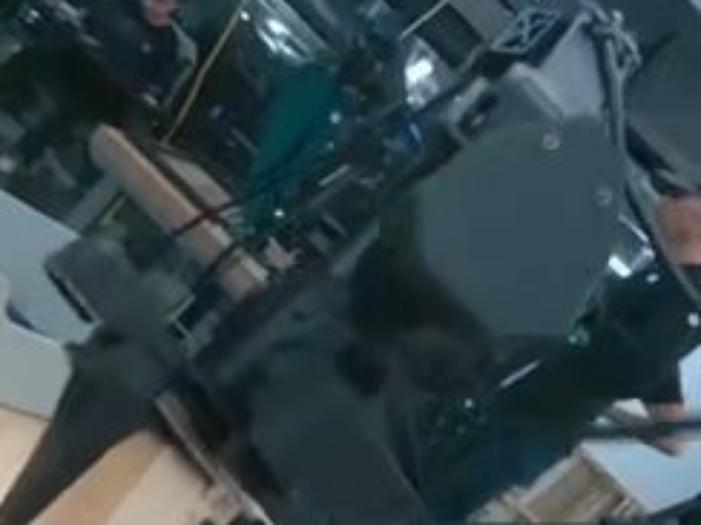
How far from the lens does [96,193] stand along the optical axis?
2.221m

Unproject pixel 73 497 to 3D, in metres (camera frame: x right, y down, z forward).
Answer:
(-0.168, 0.142, 0.537)

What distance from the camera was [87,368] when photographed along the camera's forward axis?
324mm

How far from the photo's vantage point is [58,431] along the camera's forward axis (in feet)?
1.086

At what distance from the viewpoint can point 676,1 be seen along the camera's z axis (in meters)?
5.226

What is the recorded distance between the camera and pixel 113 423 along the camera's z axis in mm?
315

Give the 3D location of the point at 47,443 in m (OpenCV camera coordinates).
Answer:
(-0.112, 0.067, 0.330)

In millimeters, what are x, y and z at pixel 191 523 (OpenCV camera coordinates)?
(-115, 189, 649)

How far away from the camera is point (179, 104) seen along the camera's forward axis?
15.164 ft

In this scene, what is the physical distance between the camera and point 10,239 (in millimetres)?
641

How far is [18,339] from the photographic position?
1.756ft

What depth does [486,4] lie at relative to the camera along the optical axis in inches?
204.47
